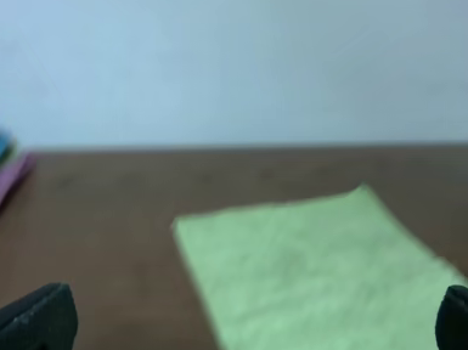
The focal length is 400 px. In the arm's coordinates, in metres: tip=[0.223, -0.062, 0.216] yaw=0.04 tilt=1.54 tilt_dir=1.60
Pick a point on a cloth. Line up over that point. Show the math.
Cloth: at (321, 284)
Spot straight below the gripper: below the picture
Error right in the picture ~ 0.112 m
Error up in the picture ~ 0.252 m
Picture right, in the arm's axes = (cos(yaw), sin(yaw)) = (cos(0.04), sin(0.04)) = (0.999, 0.040)
Picture up, in the arm's axes = (-sin(yaw), cos(yaw)) = (-0.040, 0.999)
Move = error right * picture right + error up * picture up = 0.112 * (0.999, 0.040) + 0.252 * (-0.040, 0.999) = (0.102, 0.256) m
New position = tip + move = (0.223, -0.062) + (0.102, 0.256) = (0.325, 0.194) m
Length of the move = sqrt(0.102**2 + 0.256**2) = 0.276 m
Lined up before the move (within 0.02 m)? 0.276 >= 0.02, so no
